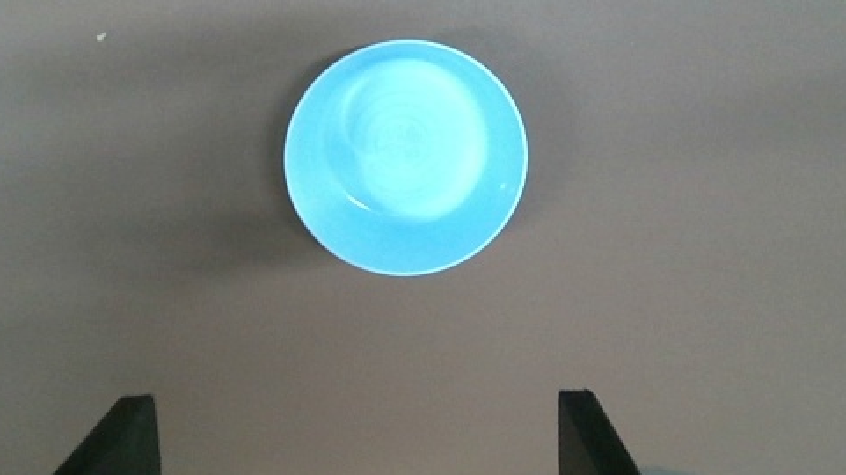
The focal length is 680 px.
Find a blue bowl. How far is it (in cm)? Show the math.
Pixel: (403, 157)
Opposite edges: (284, 158), (528, 158)
Apparent span = 528 − 284 = 244 px
Physical span ≈ 12.5 cm
Depth = focal length × physical span / apparent span = 680 × 12.5 / 244 = 34.8 cm
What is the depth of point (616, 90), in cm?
37.5
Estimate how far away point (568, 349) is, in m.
0.410
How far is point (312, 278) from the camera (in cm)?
39.4
